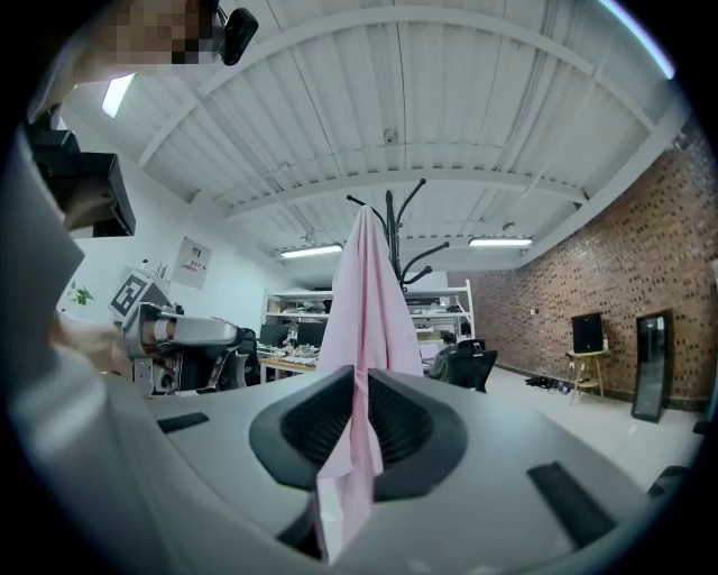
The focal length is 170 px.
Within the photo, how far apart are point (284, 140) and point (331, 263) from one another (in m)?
2.732

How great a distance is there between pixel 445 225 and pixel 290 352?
3.152m

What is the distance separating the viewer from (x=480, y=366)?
127.1 cm

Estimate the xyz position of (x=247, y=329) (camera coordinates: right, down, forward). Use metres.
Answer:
(-1.633, 0.621, 2.115)

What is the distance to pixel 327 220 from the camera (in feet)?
8.570

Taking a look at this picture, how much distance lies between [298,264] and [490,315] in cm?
539.3

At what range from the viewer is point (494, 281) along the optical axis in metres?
3.968

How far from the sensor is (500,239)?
2109 mm

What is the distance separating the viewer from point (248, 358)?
5.994 ft

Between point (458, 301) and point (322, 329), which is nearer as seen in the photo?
point (322, 329)

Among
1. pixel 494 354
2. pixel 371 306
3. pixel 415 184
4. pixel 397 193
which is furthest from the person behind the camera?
pixel 397 193

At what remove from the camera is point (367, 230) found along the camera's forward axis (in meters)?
0.365

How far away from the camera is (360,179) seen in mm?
1725

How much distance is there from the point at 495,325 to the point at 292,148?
5.587 meters

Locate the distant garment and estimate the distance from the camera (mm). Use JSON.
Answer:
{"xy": [365, 293], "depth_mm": 315}

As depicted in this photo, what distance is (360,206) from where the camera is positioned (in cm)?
227.2

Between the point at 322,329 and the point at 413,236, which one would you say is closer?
the point at 322,329

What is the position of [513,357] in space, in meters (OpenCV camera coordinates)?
(3.538, 1.670, 2.988)
